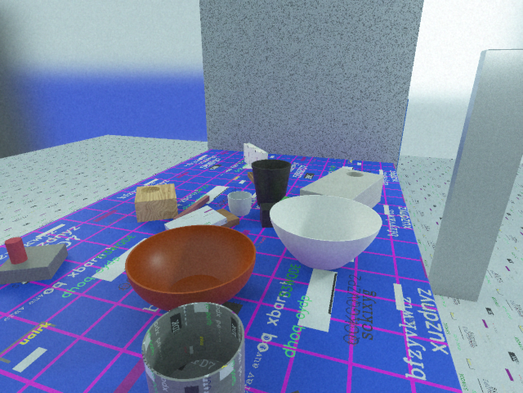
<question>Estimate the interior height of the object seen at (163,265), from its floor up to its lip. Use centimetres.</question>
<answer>5</answer>
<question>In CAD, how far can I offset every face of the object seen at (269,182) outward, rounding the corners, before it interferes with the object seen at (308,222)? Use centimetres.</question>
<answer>10</answer>
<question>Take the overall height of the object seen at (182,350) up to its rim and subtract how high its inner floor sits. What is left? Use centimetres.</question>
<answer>6</answer>
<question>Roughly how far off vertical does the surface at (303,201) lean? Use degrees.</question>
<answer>17</answer>
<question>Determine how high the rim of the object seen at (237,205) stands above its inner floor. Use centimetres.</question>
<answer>3</answer>
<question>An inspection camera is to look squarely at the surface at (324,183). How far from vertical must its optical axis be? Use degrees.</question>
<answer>0</answer>
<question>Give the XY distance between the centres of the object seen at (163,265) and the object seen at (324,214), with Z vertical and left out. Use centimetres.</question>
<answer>19</answer>
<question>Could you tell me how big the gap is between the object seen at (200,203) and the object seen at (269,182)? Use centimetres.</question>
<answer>10</answer>
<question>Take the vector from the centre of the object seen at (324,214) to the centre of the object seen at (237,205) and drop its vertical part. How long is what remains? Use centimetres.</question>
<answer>21</answer>
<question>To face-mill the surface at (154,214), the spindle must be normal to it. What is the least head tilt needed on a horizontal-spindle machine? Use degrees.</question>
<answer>0</answer>
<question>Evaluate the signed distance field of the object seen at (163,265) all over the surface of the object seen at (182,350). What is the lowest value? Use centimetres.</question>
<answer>3</answer>
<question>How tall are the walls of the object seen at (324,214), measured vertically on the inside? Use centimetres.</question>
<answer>6</answer>
